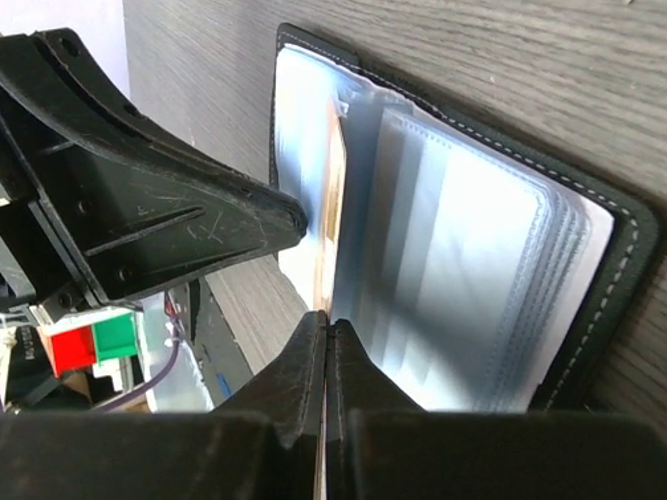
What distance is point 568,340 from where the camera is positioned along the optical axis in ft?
0.332

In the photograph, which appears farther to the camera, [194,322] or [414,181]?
[194,322]

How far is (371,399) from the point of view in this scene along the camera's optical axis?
0.084 m

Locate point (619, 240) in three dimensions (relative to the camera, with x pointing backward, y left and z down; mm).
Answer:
(-90, -50, -2)

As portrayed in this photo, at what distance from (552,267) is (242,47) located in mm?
209

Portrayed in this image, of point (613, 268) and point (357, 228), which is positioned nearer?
point (613, 268)

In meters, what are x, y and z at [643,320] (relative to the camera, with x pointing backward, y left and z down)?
(-0.092, -0.056, 0.013)

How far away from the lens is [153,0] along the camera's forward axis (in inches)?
17.36

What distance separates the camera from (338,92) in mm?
159

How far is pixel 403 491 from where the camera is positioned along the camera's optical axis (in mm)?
31

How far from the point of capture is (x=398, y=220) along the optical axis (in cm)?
14.6

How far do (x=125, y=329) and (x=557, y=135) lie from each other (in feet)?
3.646

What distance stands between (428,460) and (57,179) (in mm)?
189

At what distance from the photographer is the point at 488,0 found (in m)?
0.114

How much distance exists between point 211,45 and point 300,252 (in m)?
0.166

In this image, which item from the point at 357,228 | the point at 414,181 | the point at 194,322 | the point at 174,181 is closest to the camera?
the point at 414,181

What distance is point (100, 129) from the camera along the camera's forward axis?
7.18 inches
